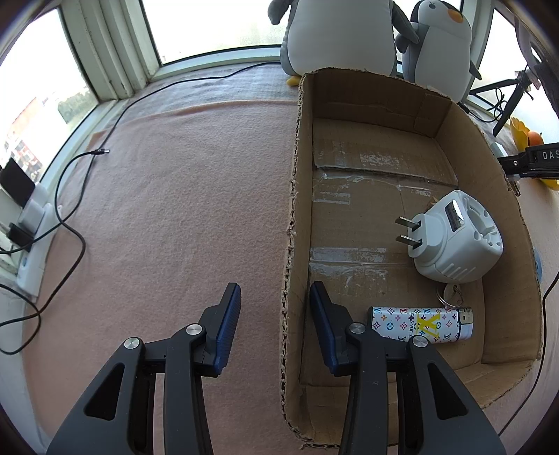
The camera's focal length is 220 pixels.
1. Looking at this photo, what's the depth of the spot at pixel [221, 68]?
Looks like 31.3 cm.
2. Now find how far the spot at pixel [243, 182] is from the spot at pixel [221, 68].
Roughly 31.5 cm.
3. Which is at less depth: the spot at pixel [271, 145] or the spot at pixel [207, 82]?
the spot at pixel [271, 145]
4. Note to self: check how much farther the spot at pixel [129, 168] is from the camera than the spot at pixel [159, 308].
About 6.9 cm further away.
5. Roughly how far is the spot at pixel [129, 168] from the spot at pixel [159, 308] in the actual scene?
Best guess: 17.0 cm.
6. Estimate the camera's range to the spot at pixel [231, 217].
Depth: 16.1 cm.
